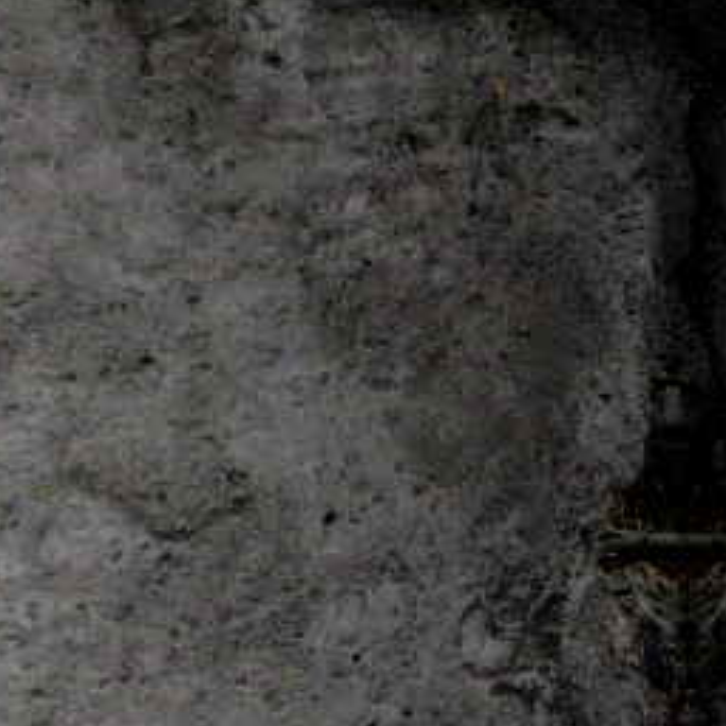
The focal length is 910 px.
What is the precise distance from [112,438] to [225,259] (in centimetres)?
41

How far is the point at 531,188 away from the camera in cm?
224

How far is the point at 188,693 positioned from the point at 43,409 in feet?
1.78

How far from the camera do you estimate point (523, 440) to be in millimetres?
2093

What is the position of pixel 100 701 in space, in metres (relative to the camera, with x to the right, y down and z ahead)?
(-0.43, 0.55, 1.40)

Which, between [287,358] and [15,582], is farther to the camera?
[287,358]

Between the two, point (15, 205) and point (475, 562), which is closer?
point (15, 205)

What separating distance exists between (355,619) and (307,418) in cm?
39

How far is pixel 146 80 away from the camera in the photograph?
5.35 ft

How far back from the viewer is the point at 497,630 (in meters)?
1.96

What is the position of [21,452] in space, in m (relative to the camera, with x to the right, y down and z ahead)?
(-0.55, 0.14, 1.38)

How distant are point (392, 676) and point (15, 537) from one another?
802 millimetres

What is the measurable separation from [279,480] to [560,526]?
745 mm

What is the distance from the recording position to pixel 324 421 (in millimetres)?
1765

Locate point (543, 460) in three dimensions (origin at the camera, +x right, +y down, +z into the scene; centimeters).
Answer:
(38, 22, 212)

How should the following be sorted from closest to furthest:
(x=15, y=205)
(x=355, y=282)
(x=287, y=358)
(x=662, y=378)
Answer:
(x=15, y=205) → (x=287, y=358) → (x=355, y=282) → (x=662, y=378)

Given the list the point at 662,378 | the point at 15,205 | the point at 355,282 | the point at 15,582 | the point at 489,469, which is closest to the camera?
the point at 15,582

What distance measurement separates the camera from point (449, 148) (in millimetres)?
2089

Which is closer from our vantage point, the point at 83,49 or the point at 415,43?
the point at 83,49

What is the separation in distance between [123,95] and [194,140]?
0.16 meters

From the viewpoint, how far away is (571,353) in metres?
2.23

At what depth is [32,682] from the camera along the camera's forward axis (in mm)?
1335

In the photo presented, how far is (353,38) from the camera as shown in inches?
77.2
